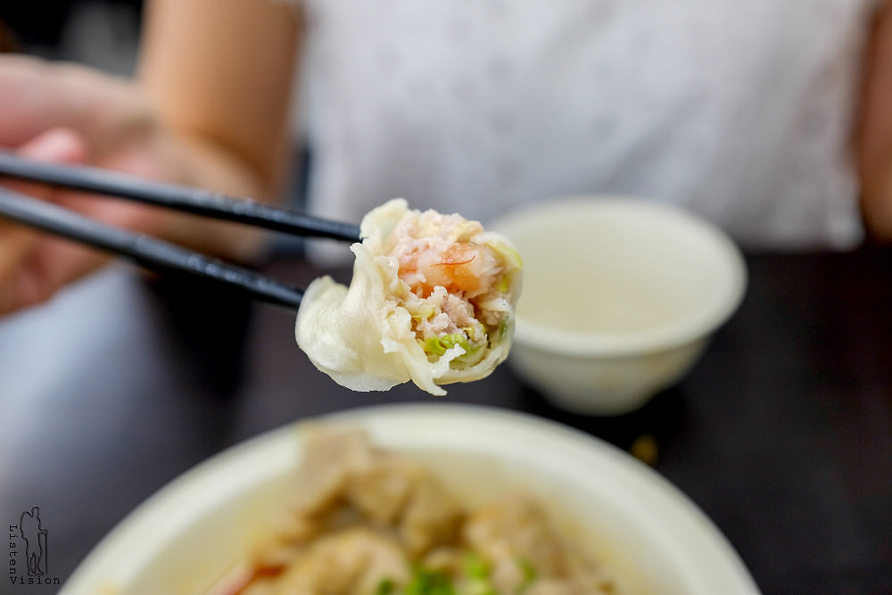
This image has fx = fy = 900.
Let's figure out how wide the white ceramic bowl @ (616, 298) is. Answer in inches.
3.6 in
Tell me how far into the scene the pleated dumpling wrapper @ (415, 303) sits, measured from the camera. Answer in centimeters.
19.5 cm
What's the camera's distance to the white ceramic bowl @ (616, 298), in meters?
0.354 m
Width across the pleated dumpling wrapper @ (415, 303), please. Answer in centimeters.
4.3 cm
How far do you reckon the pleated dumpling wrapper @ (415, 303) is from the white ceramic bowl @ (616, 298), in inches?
6.9 in
